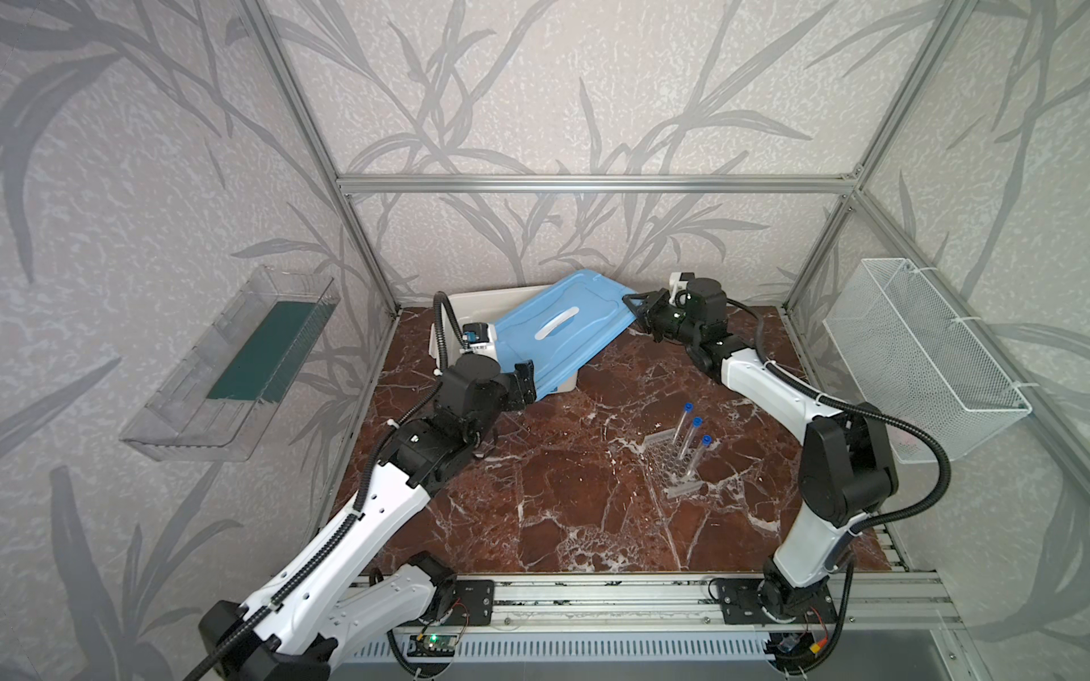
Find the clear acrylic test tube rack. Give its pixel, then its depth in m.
(680, 477), 0.902 m
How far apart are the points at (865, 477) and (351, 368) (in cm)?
108.6
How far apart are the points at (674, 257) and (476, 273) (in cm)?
56.0
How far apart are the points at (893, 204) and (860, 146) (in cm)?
14.8
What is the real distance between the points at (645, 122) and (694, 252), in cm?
38.8
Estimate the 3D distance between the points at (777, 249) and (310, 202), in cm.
115.3
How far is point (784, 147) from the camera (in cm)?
93.0
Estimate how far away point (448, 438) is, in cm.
50.7
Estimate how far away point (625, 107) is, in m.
0.866
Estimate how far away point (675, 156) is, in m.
0.944
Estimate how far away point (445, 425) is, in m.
0.531
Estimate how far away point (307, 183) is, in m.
0.892
